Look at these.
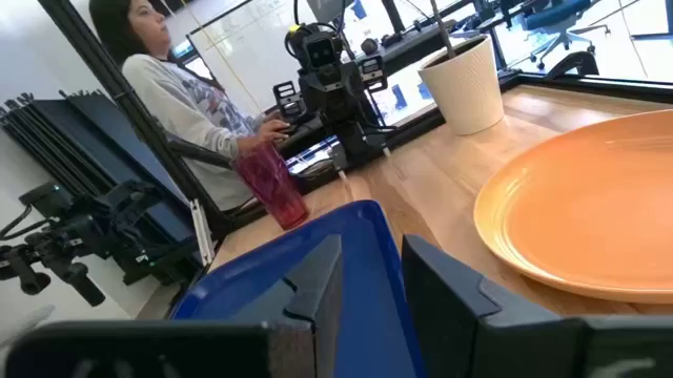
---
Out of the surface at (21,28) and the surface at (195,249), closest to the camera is the surface at (195,249).
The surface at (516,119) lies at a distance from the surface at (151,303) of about 3.59 meters.
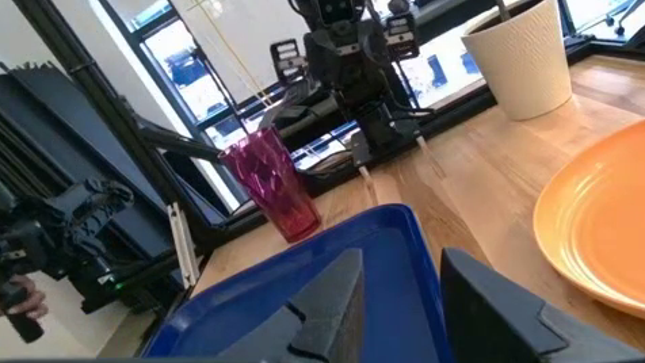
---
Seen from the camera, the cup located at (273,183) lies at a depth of 0.62 meters.
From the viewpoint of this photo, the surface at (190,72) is 3.67 meters away.
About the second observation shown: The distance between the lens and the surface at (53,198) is 0.85 meters.
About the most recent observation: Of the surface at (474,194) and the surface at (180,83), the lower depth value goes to the surface at (474,194).
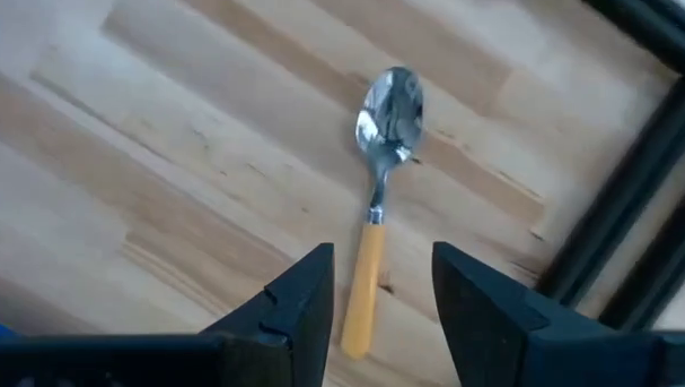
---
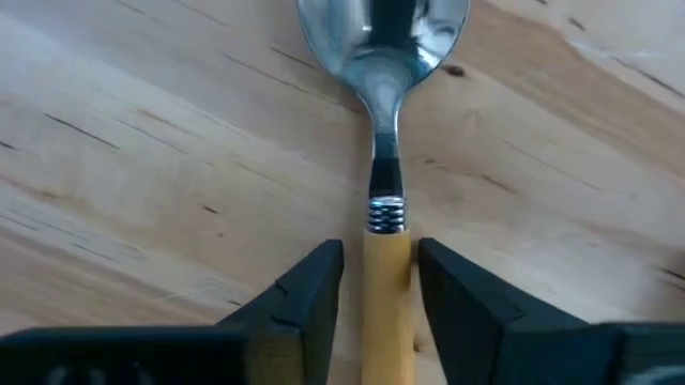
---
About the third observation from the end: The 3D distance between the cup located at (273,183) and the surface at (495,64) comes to 0.34 meters.
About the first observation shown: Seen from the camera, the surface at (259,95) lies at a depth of 3.47 meters.
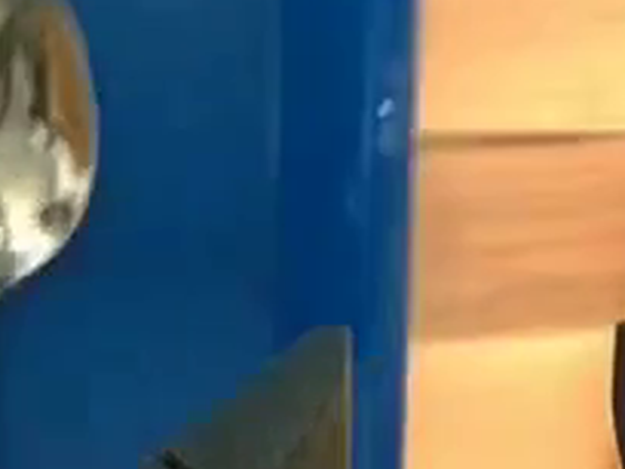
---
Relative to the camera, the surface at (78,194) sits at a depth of 0.18 meters.
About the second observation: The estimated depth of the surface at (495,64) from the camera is 0.57 meters.
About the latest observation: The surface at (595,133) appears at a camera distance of 0.21 meters.
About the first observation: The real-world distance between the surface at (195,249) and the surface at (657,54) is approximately 3.32 meters.
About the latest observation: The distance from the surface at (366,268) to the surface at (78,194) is 0.05 meters.
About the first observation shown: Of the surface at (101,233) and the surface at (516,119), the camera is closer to the surface at (516,119).
